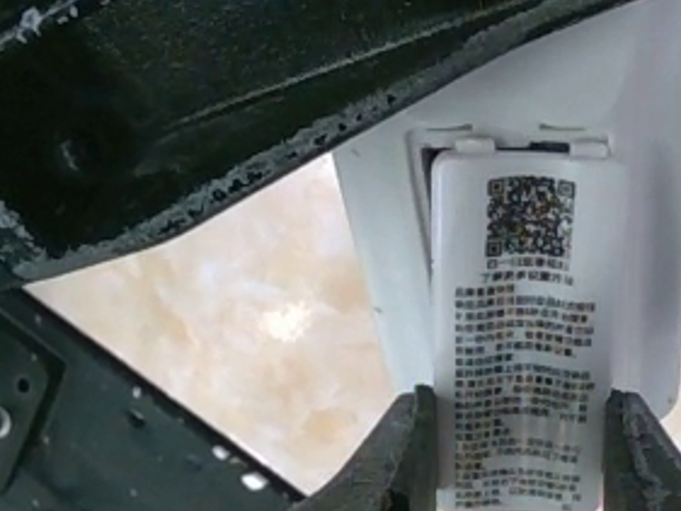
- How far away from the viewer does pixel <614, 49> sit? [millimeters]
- ~119 mm.
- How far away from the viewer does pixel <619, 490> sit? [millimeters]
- ~111 mm.
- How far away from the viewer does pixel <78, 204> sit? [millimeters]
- ~112 mm.
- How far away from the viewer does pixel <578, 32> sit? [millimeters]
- ~118 mm.
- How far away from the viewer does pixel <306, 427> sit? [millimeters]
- ~417 mm.
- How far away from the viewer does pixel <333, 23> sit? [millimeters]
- ~104 mm.
